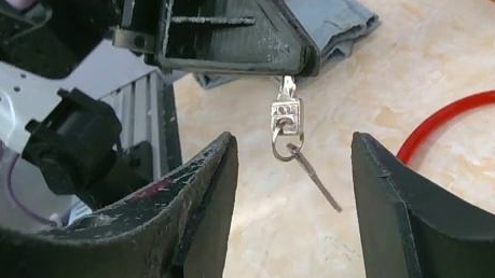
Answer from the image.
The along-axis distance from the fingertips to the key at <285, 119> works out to 1.0 inches.
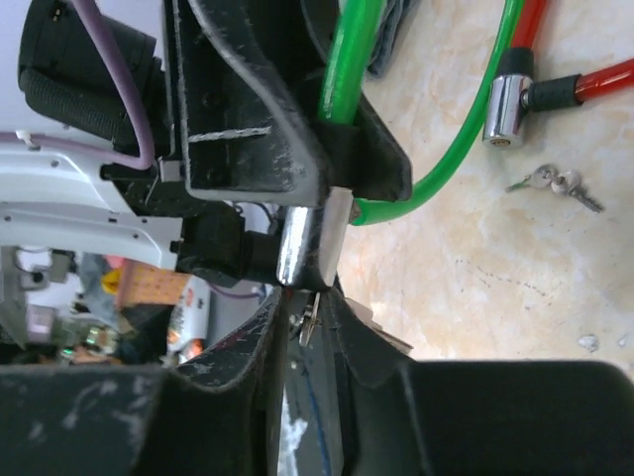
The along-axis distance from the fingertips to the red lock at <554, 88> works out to 4.8 inches.
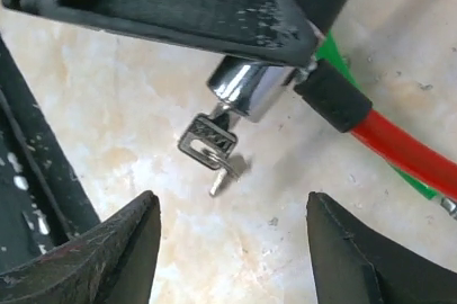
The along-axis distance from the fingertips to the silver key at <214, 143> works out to 0.7 inches.
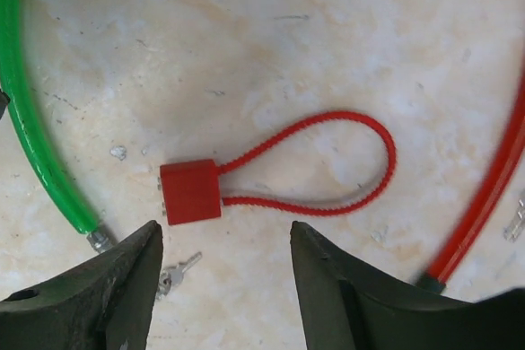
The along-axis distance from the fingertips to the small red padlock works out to 1.4 inches.
